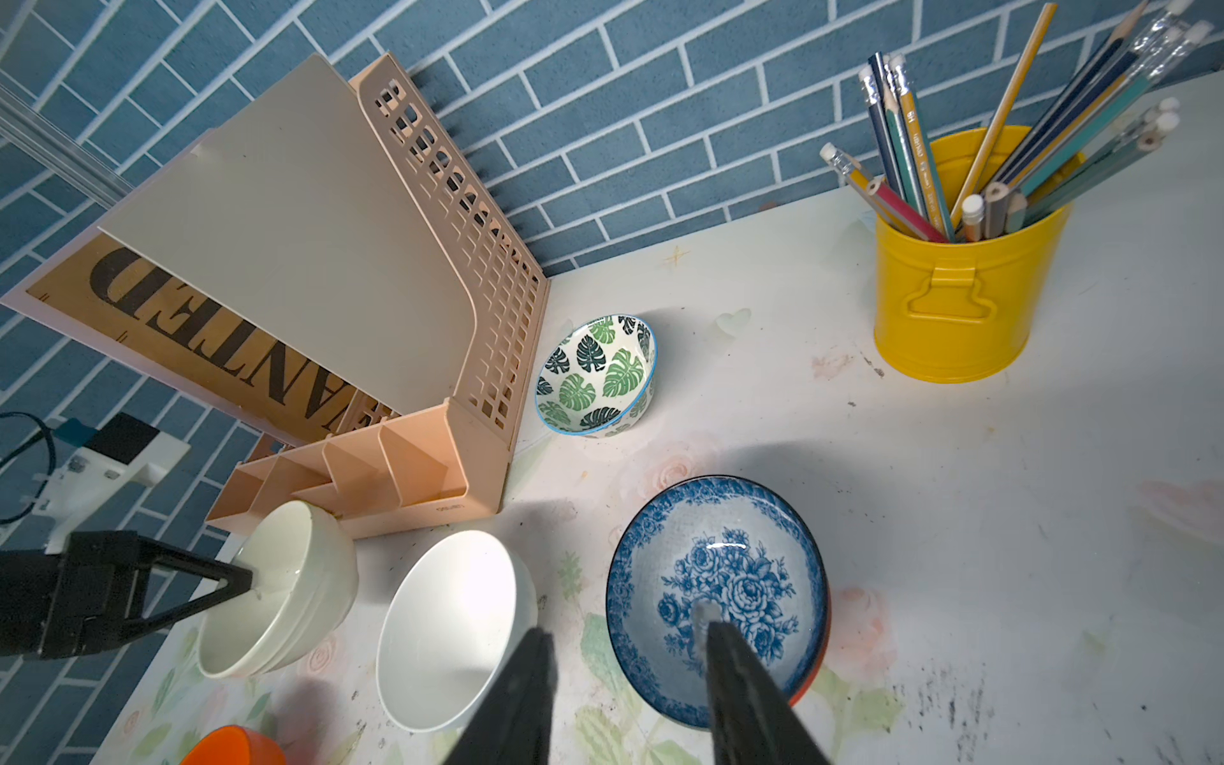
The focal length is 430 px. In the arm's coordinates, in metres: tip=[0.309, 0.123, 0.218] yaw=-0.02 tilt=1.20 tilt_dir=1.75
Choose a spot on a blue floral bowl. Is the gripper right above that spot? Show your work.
Blue floral bowl: at (718, 583)
Where the gripper would land: (783, 725)
Offset right in the image ≈ -0.019 m
Offset up in the image ≈ 0.066 m
Image right, in the arm's axes = (cos(yaw), sin(yaw)) = (cos(-0.02), sin(-0.02)) = (1.000, -0.020)
Image up, in the arm's axes = (-sin(yaw), cos(yaw)) = (0.020, 1.000)
Move = offset right × image right + offset up × image up = -0.019 × (1.000, -0.020) + 0.066 × (0.020, 1.000) = (-0.018, 0.066) m
New position = tip + move = (0.309, 0.123) + (-0.018, 0.066) = (0.291, 0.189) m
Length of the move = √((-0.018)² + 0.066²) = 0.068 m
Lined up (within 0.02 m)? 0.068 ≥ 0.02, so no
